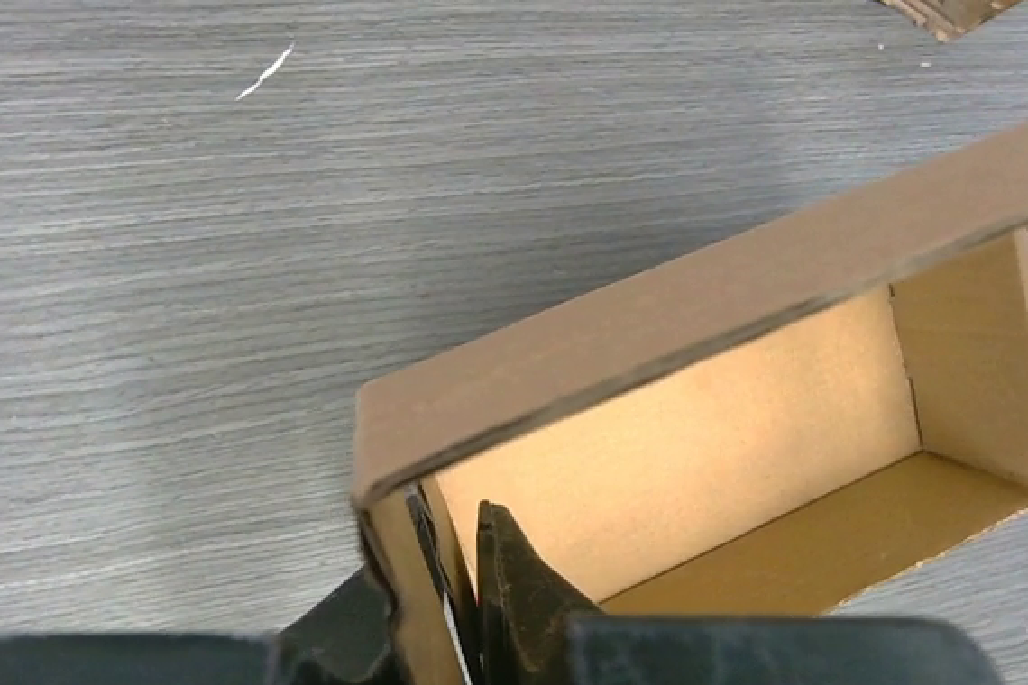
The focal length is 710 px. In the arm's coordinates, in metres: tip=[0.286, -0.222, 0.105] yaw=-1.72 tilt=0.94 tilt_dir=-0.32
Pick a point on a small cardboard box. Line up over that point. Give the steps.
Small cardboard box: pixel (774, 419)
Going straight down, the gripper lands at: (401, 495)
Offset right in the picture ≈ 0.121 m
Offset up in the picture ≈ 0.025 m
Picture right, in the arm's axes = (cos(yaw), sin(yaw)) = (cos(-1.72), sin(-1.72)) = (-0.149, -0.989)
Picture up, in the arm's axes = (-sin(yaw), cos(yaw)) = (0.989, -0.149)
Move = offset right × picture right + offset up × picture up = 0.121 × (-0.149, -0.989) + 0.025 × (0.989, -0.149) = (0.007, -0.123) m
Target = tip + move = (0.286, -0.222) + (0.007, -0.123) = (0.293, -0.345) m
Length of the move = √(0.007² + (-0.123)²) = 0.123 m
Lined up before moving (within 0.02 m)? 0.123 ≥ 0.02, so no
